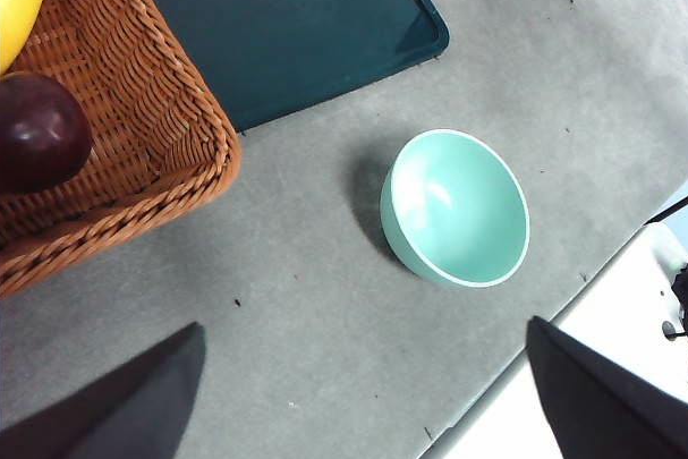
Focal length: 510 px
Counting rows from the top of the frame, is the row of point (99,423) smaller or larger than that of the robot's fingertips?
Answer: The row number is larger for point (99,423).
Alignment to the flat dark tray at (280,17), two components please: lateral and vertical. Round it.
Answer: Left by 7 centimetres; up by 7 centimetres.
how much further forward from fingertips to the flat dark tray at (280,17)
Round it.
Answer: 34 centimetres.
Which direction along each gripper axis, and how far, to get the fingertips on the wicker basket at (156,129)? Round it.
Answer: Left by 13 centimetres; up by 1 centimetre; forward by 21 centimetres.
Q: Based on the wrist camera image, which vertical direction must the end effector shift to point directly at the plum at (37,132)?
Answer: Up.
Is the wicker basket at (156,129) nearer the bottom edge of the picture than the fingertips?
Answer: No.
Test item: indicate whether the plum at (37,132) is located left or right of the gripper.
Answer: Left.
